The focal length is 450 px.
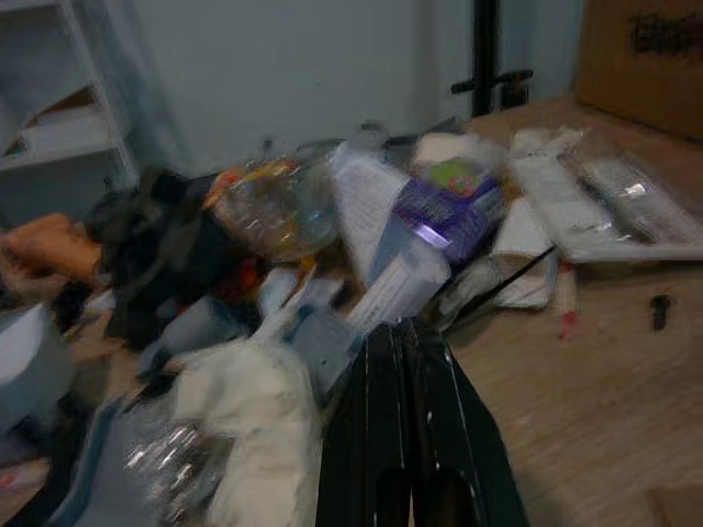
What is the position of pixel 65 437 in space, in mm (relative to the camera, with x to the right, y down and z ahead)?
(-152, 92, 232)

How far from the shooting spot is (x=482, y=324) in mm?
274

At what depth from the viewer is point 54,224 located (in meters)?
0.416

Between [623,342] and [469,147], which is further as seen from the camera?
[469,147]

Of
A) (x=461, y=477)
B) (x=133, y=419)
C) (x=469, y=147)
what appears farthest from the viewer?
(x=469, y=147)

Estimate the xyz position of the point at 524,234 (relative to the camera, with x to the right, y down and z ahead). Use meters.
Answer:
(0.118, -0.020, 0.312)

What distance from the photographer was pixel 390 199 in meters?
0.278

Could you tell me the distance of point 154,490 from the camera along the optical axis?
189 millimetres

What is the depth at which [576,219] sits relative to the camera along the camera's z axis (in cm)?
31.4

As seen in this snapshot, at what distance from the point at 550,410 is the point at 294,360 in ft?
0.420

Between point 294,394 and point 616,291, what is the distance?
0.704 ft

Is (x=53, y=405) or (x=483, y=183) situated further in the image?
(x=483, y=183)

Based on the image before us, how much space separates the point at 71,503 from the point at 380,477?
202mm

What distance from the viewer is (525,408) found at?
0.218m

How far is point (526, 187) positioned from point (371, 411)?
12.62 inches

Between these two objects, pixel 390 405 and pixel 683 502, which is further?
pixel 683 502

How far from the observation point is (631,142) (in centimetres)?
48.6

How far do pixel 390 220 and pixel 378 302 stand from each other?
56 mm

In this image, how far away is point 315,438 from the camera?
0.639 ft

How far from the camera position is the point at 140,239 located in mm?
304

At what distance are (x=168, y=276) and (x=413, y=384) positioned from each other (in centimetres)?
24.6

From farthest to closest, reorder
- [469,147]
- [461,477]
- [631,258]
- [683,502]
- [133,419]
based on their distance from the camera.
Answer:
[469,147], [631,258], [133,419], [683,502], [461,477]

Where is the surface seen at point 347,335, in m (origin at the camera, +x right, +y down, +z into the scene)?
(-0.004, 0.040, 0.244)
